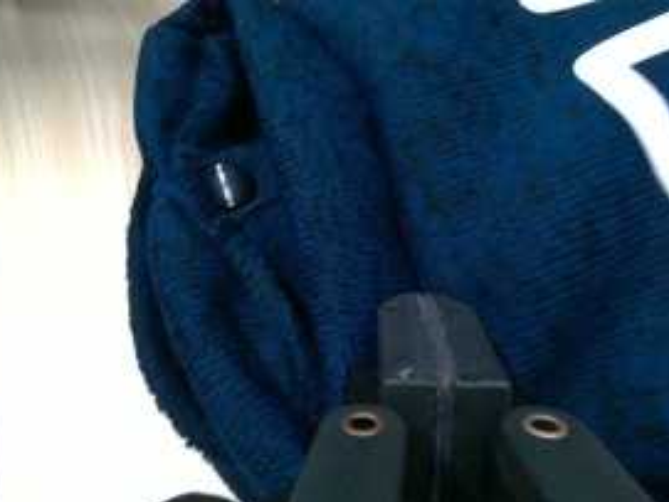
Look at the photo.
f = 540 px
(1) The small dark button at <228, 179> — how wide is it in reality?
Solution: 1.1 centimeters
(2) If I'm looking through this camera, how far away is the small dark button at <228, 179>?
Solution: 13.1 centimeters
